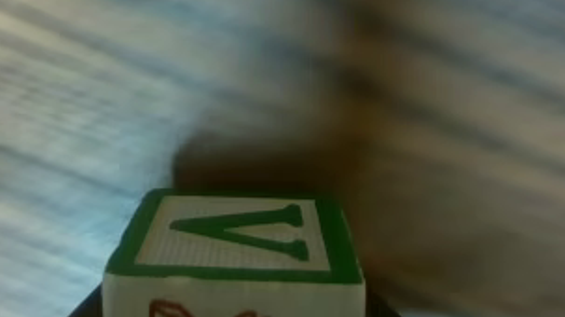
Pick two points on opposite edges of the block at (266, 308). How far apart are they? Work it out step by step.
Physical size ≈ 3.1 cm
Opposite edges: (103, 308), (362, 308)
Size in pixels = 362 - 103 = 259 px
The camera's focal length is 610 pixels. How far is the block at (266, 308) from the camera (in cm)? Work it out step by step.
Distance from the camera = focal length · physical size / size in pixels = 610 · 3.1 / 259 = 7.3 cm
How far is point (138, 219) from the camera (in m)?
0.09
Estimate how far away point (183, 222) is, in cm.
8.7
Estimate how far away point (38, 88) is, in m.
0.10
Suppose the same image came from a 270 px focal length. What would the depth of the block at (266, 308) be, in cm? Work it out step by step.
Distance from the camera = focal length · physical size / size in pixels = 270 · 3.1 / 259 = 3.2 cm
